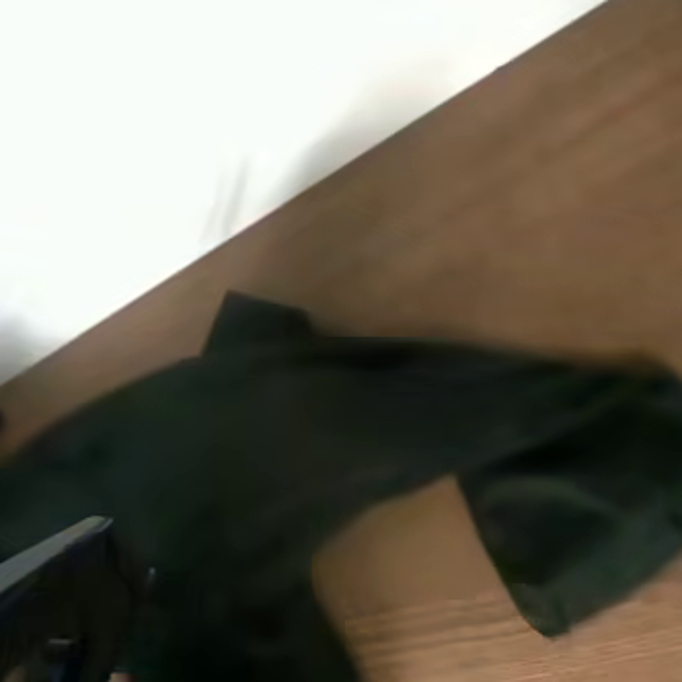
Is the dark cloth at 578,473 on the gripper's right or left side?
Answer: Right
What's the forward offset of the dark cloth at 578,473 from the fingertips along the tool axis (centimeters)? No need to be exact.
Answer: Approx. 27 cm
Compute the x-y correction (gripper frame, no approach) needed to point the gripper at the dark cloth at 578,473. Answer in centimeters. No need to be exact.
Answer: Right: 9 cm, down: 20 cm
